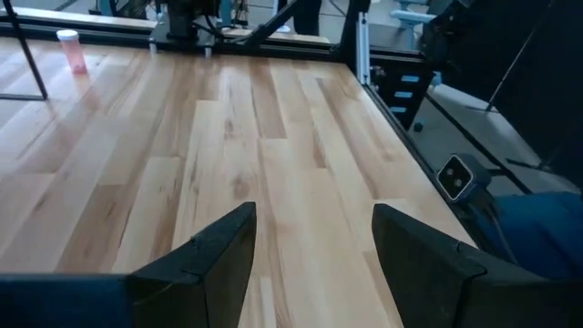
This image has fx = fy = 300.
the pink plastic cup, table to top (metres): 0.058
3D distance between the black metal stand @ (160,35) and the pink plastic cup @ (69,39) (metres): 0.175
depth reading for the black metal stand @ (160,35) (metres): 0.594
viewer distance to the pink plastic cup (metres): 0.452
